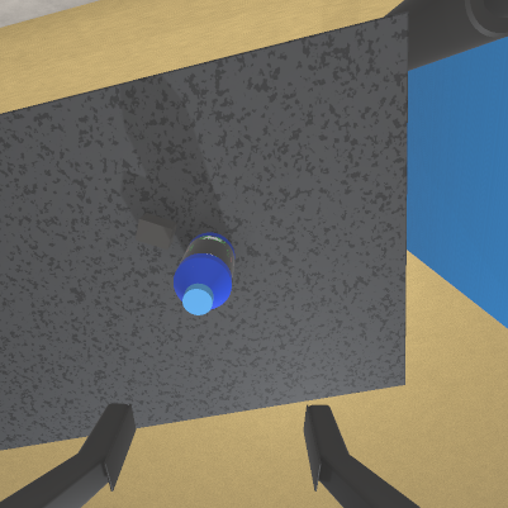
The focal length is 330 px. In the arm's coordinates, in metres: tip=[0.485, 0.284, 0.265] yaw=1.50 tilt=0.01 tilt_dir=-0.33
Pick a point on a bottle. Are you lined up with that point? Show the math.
Bottle: at (205, 274)
Going straight down, the gripper lands at: (239, 220)
Error right in the picture: about -0.033 m
Error up in the picture: about -0.029 m
Picture right, in the arm's axes = (cos(yaw), sin(yaw)) = (cos(1.50), sin(1.50)) = (0.071, 0.997)
Picture up, in the arm's axes = (-sin(yaw), cos(yaw)) = (-0.997, 0.071)
Move = error right * picture right + error up * picture up = -0.033 * (0.071, 0.997) + (-0.029) * (-0.997, 0.071) = (0.027, -0.035) m
Goal = tip + move = (0.485, 0.284) + (0.027, -0.035) = (0.512, 0.249) m
Length of the move = sqrt(0.027^2 + (-0.035)^2) = 0.044 m
Lined up (within 0.02 m)? 0.044 >= 0.02, so no
